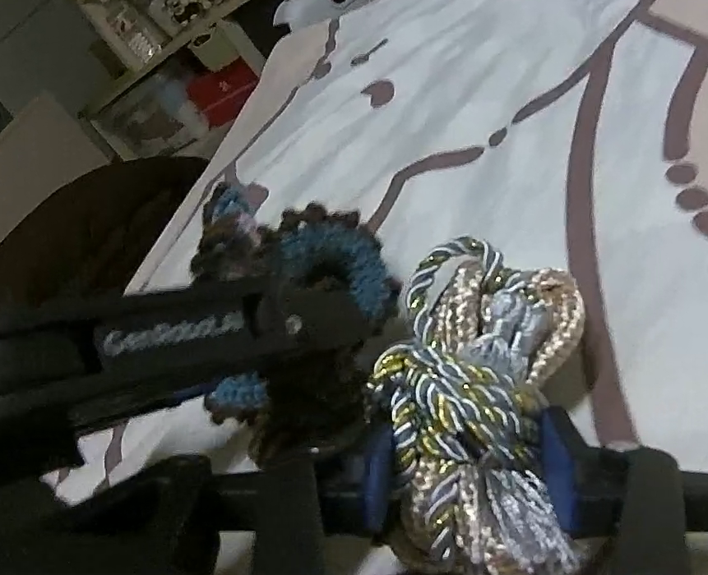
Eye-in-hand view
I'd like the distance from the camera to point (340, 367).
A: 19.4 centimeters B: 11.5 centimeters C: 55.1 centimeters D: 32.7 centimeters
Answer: A
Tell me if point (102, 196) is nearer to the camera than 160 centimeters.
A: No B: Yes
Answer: B
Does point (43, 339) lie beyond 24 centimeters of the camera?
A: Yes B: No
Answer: B
